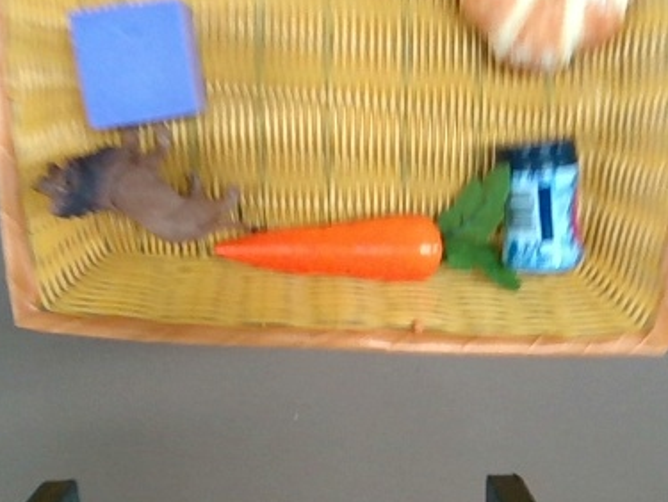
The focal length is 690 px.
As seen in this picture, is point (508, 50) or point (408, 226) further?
point (408, 226)

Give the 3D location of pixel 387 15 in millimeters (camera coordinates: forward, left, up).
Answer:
(423, -33, 146)

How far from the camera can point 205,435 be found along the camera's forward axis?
1.596 ft

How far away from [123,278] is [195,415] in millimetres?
116

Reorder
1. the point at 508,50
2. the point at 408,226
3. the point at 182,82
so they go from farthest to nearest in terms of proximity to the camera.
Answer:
the point at 408,226, the point at 508,50, the point at 182,82

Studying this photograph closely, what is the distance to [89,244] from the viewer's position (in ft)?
1.432

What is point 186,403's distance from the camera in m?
0.481

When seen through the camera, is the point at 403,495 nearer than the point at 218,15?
No

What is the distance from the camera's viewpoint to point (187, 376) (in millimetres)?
477

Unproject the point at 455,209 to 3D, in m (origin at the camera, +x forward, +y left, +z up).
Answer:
(0.439, -0.077, 0.027)

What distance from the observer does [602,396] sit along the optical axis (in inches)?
19.04

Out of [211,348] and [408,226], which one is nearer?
[408,226]

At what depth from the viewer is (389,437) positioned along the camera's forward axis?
1.602 feet

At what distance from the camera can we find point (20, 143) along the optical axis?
378 mm

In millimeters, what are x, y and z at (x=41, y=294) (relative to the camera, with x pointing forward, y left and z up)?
(401, 170, -25)

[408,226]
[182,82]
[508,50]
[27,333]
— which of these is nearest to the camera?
[182,82]

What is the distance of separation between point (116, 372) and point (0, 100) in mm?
200

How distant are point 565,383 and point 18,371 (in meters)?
0.379

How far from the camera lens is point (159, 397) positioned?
0.480 meters

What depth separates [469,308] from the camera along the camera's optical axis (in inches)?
16.75

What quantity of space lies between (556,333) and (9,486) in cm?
39.3

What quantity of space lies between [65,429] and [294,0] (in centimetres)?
33.1

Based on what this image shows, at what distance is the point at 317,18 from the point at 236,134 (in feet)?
0.290
